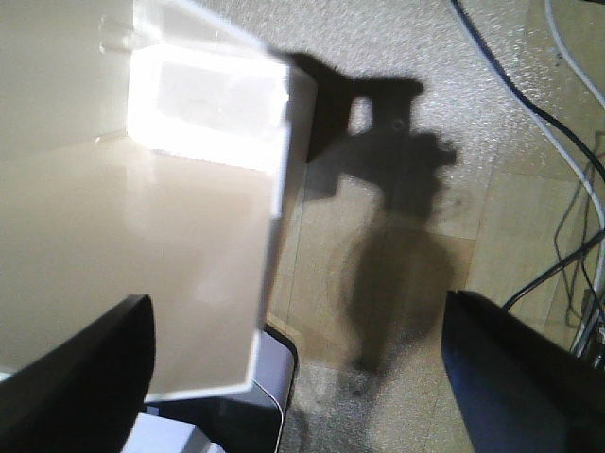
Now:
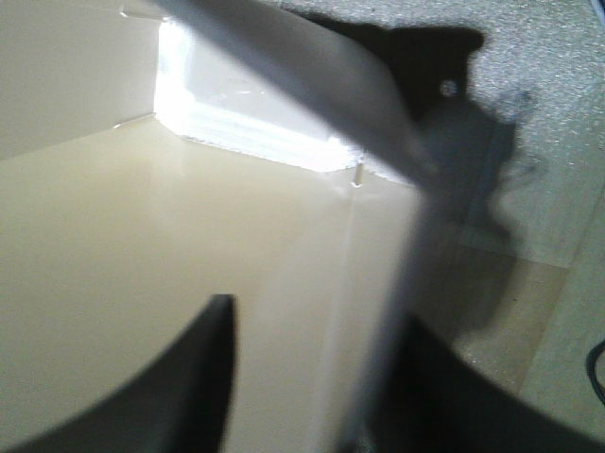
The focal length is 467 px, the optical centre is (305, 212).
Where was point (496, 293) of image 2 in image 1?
[421, 264]
